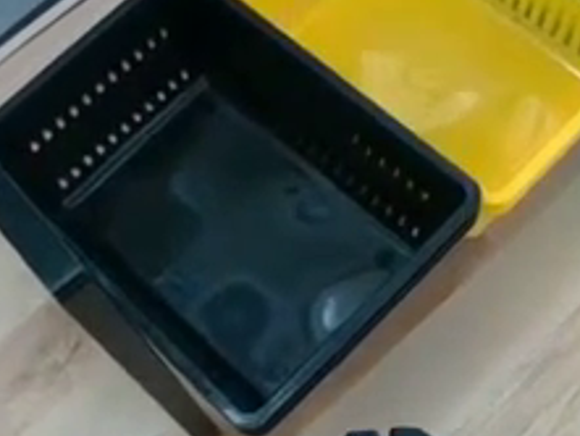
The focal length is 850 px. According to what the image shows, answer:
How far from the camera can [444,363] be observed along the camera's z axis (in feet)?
1.235

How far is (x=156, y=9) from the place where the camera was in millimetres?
353

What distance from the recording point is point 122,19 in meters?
0.342

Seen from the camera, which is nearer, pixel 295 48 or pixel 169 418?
pixel 295 48

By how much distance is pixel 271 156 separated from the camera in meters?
0.392

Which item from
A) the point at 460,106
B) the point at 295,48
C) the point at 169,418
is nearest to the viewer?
the point at 295,48

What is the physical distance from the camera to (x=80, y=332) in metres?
0.402

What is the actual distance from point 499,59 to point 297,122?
115 mm

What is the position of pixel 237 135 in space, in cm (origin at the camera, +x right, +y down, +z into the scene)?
(-2.4, -3.7, 39.6)

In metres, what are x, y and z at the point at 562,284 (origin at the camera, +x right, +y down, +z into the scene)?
(0.125, 0.031, 0.386)

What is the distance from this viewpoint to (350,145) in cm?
35.1

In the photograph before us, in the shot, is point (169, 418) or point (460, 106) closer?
point (169, 418)

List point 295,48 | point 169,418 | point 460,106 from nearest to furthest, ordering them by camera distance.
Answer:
point 295,48, point 169,418, point 460,106

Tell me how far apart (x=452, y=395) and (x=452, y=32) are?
0.178 metres

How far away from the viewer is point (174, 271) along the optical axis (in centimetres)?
38.3

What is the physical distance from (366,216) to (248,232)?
2.09 inches

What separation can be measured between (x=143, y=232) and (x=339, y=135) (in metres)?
0.102

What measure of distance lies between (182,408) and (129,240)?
0.082 meters

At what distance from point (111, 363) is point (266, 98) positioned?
0.140 m

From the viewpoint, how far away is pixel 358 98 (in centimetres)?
32.5

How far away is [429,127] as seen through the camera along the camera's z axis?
0.412 metres

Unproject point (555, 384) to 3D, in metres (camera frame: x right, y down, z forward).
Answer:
(0.117, 0.073, 0.366)
